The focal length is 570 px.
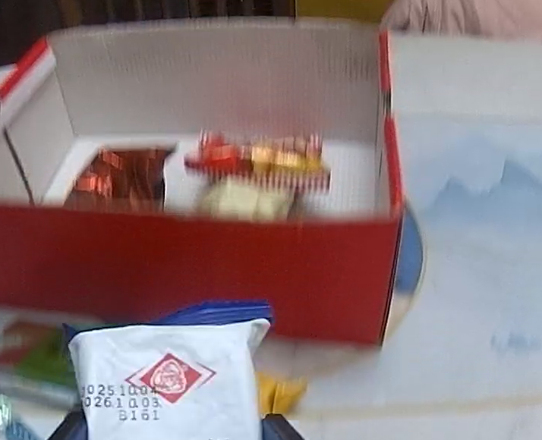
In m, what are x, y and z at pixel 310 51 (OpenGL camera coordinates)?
(0.033, 0.130, -0.422)

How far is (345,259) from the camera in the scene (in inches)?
10.68

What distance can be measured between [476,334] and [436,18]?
24.21 inches

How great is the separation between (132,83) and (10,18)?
2937 mm

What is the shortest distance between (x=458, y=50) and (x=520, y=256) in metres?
0.321

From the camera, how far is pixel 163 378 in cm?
13.6

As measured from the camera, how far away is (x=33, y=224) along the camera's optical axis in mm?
285

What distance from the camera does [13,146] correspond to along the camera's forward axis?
392 millimetres

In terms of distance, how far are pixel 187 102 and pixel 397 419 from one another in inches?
11.98

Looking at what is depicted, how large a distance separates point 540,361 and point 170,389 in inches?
10.54

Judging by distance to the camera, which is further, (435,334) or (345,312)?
(435,334)

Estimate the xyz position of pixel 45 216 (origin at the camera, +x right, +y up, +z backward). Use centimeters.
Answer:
(-11.6, 0.4, -27.7)

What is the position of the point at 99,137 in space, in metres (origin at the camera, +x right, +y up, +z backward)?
(-0.154, 0.078, -0.497)

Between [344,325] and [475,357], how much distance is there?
87 mm

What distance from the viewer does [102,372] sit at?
13.5 centimetres

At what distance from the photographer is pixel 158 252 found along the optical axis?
0.286m

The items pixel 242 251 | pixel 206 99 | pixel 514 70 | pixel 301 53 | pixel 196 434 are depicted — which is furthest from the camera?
pixel 514 70

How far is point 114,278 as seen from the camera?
310mm

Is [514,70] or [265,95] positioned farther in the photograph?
[514,70]

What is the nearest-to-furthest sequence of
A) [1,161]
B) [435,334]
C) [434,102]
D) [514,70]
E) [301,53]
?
1. [435,334]
2. [1,161]
3. [301,53]
4. [434,102]
5. [514,70]

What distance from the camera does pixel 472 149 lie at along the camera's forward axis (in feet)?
1.543

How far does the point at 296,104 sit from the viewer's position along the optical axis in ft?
1.492
